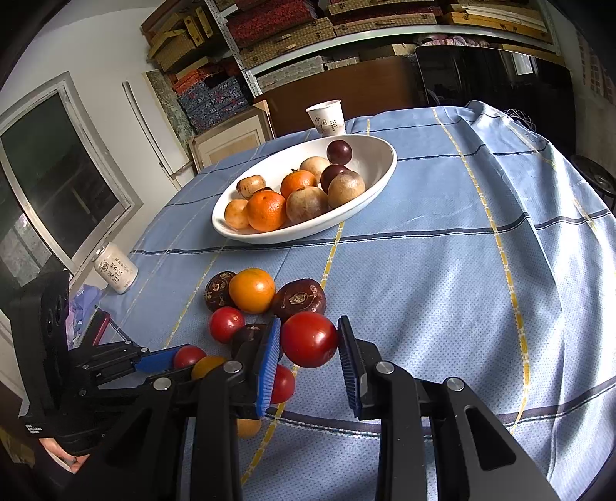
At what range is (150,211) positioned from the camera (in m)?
1.240

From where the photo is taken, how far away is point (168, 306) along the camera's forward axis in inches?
10.35

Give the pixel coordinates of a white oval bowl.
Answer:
[381, 174]

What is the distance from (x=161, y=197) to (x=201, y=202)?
1.151 m

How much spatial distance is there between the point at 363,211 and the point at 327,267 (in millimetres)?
83

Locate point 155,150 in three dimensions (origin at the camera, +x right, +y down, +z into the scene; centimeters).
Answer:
(-102.0, -74.6, 119.8)

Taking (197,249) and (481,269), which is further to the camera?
(197,249)

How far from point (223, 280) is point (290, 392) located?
0.127m

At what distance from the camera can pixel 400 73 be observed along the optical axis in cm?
83.6

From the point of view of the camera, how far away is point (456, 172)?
24.6 cm

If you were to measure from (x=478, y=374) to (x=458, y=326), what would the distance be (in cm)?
3.7

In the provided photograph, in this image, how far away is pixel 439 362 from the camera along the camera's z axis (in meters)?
0.124

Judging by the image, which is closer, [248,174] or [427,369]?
[427,369]

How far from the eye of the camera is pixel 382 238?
0.704ft

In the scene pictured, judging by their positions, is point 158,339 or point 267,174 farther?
point 267,174

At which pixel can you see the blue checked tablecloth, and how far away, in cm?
(443,270), 16.7 cm

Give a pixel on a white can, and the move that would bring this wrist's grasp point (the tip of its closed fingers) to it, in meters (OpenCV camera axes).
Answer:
[116,268], offset (-0.346, -0.027, 0.190)

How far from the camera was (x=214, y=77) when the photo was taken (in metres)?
1.199

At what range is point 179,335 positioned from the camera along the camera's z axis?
22.1 cm

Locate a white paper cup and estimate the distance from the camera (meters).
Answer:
[327,118], 0.401 meters

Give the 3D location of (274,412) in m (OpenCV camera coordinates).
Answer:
(-0.024, 0.102, 0.138)
